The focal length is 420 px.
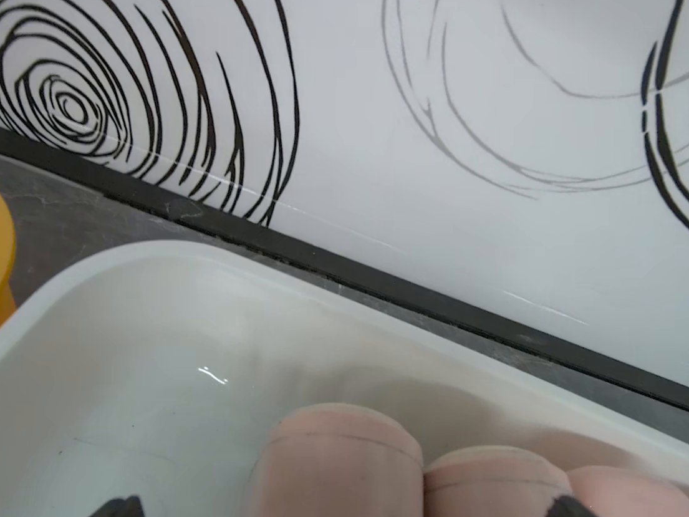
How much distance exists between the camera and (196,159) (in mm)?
295

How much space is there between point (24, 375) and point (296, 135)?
190 millimetres

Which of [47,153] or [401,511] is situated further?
[47,153]

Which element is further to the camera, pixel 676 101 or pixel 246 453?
pixel 676 101

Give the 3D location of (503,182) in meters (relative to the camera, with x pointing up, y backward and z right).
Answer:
(0.045, -0.269, 0.101)

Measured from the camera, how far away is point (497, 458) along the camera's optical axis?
13.8cm

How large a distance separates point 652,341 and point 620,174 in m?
0.152

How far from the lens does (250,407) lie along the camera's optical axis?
20.3cm

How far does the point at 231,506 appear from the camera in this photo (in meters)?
0.179

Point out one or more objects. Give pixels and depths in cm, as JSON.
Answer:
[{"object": "white box", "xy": [159, 248], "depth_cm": 16.8}]

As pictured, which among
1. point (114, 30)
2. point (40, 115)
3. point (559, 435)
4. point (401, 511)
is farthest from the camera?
point (40, 115)

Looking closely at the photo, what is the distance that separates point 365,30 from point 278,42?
4.9 centimetres

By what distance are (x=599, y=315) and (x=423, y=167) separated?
0.180 m

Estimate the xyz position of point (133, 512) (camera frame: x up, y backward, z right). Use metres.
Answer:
(-0.052, -0.088, -0.046)

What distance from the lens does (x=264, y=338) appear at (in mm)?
190

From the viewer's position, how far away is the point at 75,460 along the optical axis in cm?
16.9

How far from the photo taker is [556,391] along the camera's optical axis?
0.184m

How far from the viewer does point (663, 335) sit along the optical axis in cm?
32.2
